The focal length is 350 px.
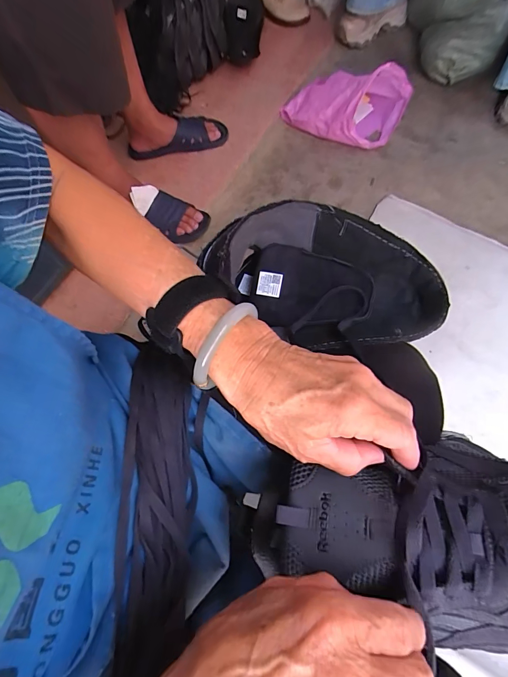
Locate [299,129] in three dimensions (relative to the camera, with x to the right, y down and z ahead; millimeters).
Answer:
(124, -576, 968)

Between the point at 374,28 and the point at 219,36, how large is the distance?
0.492 m

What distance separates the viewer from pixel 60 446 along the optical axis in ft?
0.698

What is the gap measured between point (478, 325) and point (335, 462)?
28.04 inches

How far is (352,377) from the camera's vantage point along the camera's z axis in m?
0.204

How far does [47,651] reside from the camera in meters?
0.204

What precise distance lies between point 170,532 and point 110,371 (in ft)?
0.468

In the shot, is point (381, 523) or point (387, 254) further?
point (387, 254)

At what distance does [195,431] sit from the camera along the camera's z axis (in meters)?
0.307

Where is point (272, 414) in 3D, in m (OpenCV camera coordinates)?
(0.011, 0.045, 0.208)

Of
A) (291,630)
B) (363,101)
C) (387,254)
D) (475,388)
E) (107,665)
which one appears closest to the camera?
(291,630)

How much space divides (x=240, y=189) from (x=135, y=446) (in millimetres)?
849

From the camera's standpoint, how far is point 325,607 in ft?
0.537

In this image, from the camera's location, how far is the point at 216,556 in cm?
29.7

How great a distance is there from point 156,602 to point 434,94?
1305mm

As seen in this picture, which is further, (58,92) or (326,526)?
(58,92)

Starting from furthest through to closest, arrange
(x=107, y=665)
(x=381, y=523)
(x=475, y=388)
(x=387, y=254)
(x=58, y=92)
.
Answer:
1. (x=475, y=388)
2. (x=58, y=92)
3. (x=387, y=254)
4. (x=107, y=665)
5. (x=381, y=523)

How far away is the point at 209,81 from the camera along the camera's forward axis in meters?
1.036

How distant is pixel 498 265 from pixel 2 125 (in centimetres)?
91.6

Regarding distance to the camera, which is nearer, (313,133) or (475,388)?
(475,388)

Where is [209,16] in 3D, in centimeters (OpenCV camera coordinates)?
(-12.9, -93.0, 101.3)

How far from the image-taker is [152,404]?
29.8 centimetres

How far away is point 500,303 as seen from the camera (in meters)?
0.774
